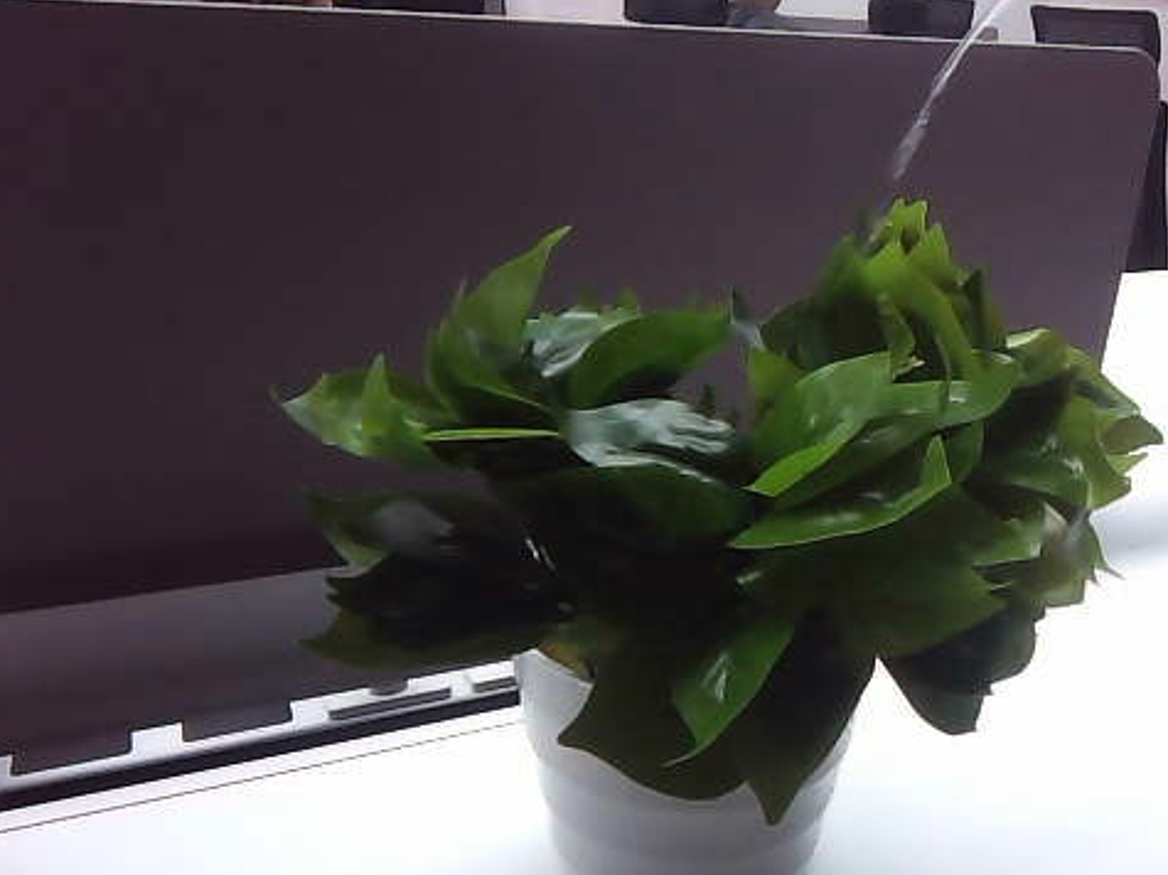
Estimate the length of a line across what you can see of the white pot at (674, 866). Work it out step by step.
True size ≈ 12.0 cm
Opposite edges: (541, 777), (812, 850)
Size in pixels = √((812 − 541)² + (850 − 777)²) = 281 px
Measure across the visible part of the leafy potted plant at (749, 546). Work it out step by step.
True size ≈ 20.7 cm
Opposite edges: (473, 290), (948, 731)
Size in pixels = √((948 − 473)² + (731 − 290)²) = 648 px
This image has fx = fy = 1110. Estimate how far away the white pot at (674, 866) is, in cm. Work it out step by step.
Distance from the camera = focal length × true size ÷ size in pixels = 1110 × 12.0 ÷ 281 = 47.4 cm
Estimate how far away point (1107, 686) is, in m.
0.673
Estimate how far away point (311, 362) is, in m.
0.628
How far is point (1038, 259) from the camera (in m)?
0.792
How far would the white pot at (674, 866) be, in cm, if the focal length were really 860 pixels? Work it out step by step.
Distance from the camera = focal length × true size ÷ size in pixels = 860 × 12.0 ÷ 281 = 36.7 cm
